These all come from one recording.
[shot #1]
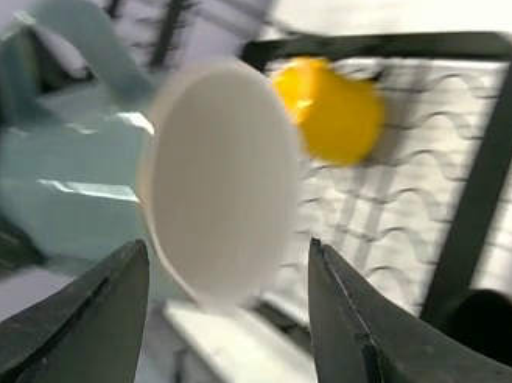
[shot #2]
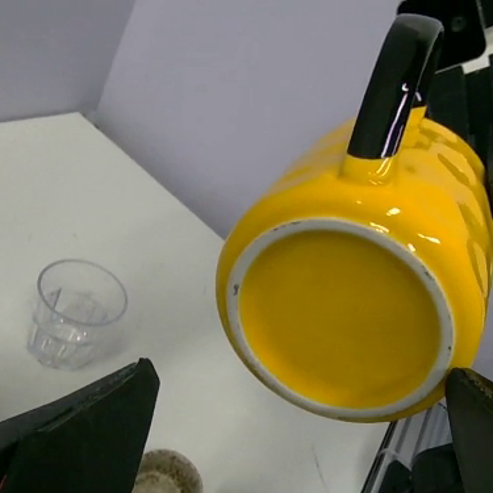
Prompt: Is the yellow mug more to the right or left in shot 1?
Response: Right.

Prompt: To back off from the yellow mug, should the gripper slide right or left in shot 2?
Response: Left.

